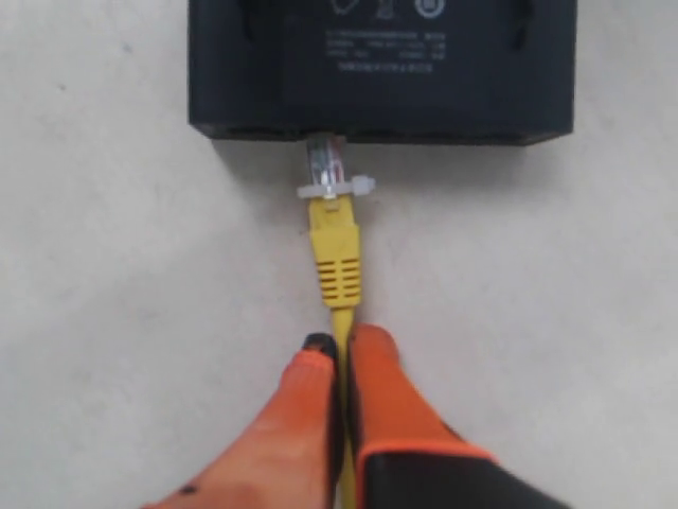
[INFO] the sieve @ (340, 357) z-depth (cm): can't see any sieve
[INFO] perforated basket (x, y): no perforated basket visible
